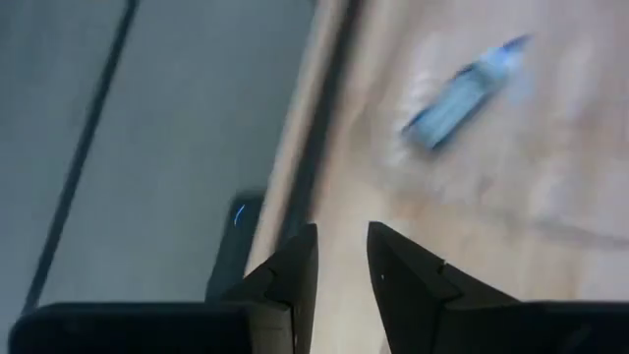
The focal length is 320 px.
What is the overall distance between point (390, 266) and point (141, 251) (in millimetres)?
1534

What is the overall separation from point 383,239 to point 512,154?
243 mm

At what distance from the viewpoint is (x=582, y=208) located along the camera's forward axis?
0.255 meters

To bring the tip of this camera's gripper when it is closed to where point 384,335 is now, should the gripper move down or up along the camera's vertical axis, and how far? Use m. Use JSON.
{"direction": "down", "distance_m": 0.116}

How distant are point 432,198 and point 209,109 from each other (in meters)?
1.297

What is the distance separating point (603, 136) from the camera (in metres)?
0.261

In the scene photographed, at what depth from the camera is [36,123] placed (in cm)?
166.3

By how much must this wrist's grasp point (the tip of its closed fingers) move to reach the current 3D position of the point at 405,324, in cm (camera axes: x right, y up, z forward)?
(1.0, -1.4, -3.6)

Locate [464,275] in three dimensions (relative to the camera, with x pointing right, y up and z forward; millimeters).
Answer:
(31, -20, 67)

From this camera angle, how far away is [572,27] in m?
0.282

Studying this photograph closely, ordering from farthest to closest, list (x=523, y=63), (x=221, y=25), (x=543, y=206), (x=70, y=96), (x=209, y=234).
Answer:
1. (x=70, y=96)
2. (x=221, y=25)
3. (x=209, y=234)
4. (x=523, y=63)
5. (x=543, y=206)

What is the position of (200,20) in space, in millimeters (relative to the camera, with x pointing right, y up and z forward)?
(-554, 766, 1513)

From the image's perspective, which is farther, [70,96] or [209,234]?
[70,96]

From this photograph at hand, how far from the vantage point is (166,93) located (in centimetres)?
148.4

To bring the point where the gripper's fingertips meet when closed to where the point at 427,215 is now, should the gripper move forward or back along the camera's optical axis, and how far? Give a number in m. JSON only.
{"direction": "forward", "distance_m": 0.176}

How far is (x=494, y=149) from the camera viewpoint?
0.280 m

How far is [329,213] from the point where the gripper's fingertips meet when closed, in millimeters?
199

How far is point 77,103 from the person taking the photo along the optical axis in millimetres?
1617

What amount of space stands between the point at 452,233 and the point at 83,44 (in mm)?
2105

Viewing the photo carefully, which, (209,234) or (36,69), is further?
(36,69)

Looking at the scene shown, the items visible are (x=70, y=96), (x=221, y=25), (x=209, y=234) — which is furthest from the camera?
(x=70, y=96)

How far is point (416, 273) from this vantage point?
2.70 inches

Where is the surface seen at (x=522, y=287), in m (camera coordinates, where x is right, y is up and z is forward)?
(0.167, -0.087, 0.256)

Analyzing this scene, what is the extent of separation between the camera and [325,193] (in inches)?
12.32

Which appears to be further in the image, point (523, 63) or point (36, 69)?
point (36, 69)

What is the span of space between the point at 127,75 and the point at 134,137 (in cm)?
34.1

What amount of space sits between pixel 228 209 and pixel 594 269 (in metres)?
1.193
